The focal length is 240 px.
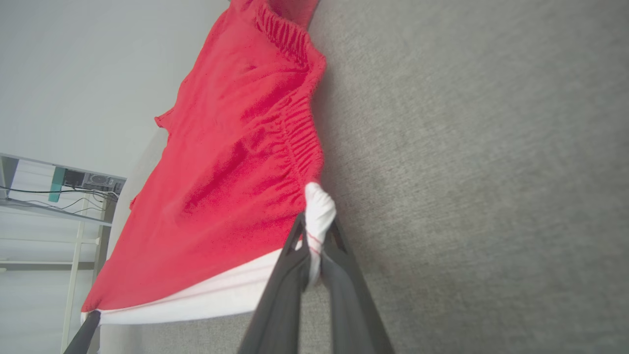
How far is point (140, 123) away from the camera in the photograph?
73.7 cm

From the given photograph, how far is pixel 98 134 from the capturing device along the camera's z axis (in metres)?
0.746

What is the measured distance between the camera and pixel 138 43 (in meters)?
0.530

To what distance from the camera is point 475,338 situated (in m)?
0.067

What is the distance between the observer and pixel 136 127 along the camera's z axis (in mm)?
752

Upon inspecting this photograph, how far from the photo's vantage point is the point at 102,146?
0.794m

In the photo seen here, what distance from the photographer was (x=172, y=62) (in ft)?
1.911

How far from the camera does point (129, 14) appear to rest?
18.61 inches

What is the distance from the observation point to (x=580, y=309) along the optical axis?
0.053 metres
